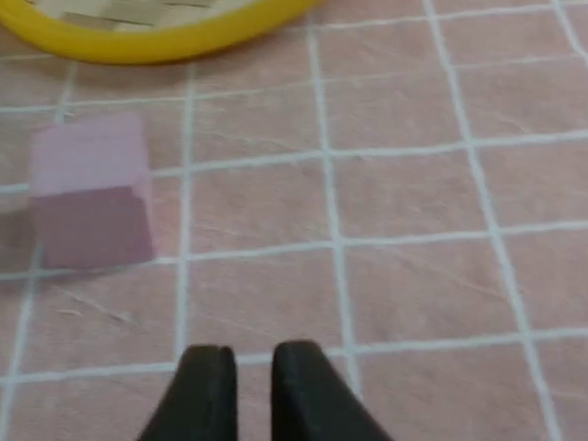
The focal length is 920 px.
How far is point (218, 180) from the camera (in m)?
0.316
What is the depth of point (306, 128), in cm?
33.0
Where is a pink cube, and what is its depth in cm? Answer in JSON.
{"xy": [89, 179], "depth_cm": 27.3}
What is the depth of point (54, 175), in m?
0.276
